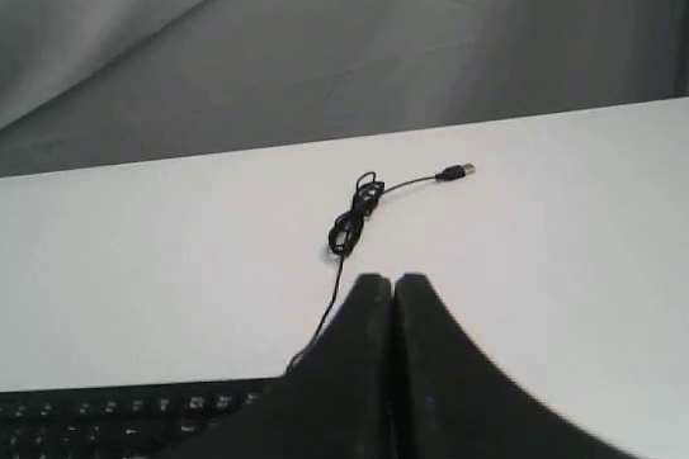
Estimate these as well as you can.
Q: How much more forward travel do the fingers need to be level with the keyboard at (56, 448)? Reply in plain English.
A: The approach-axis offset between the TCP and the keyboard at (56, 448) is 8.7 in.
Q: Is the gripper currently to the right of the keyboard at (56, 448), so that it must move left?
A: yes
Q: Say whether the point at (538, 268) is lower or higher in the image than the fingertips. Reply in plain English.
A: The point at (538, 268) is higher in the image.
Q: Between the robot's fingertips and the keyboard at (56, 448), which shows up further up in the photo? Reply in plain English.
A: The robot's fingertips are further up in the photo.
